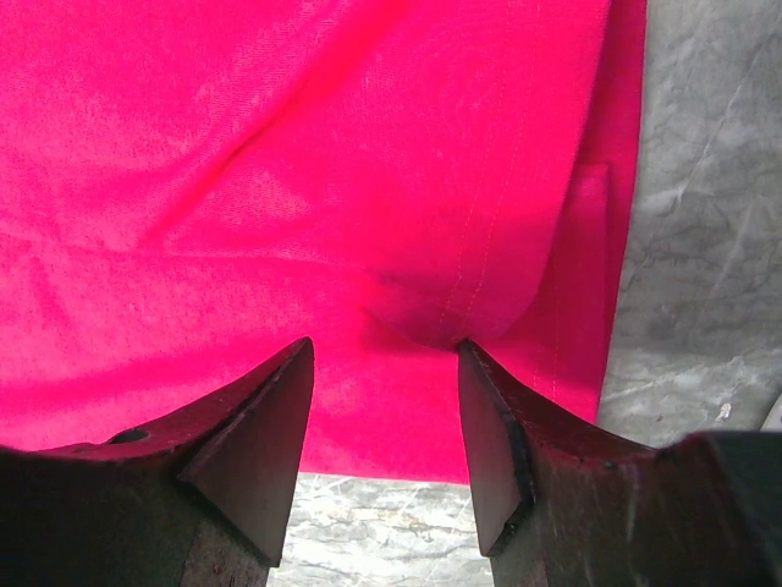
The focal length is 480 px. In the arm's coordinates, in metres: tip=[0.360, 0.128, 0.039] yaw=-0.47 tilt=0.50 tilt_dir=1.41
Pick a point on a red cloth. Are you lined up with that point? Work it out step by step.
Red cloth: at (389, 180)
Spot straight below the gripper: (397, 317)
Offset right in the picture ≈ -0.002 m
Offset up in the picture ≈ 0.048 m
Picture right, in the arm's axes = (cos(yaw), sin(yaw)) = (cos(-0.47), sin(-0.47)) = (0.892, -0.453)
Picture up, in the arm's axes = (-sin(yaw), cos(yaw)) = (0.453, 0.892)
Move = offset right × picture right + offset up × picture up = -0.002 × (0.892, -0.453) + 0.048 × (0.453, 0.892) = (0.020, 0.044) m
Target = tip + move = (0.360, 0.128) + (0.020, 0.044) = (0.380, 0.172) m
Distance to move = √(0.020² + 0.044²) = 0.048 m
Lined up (within 0.02 m)? 0.048 ≥ 0.02, so no
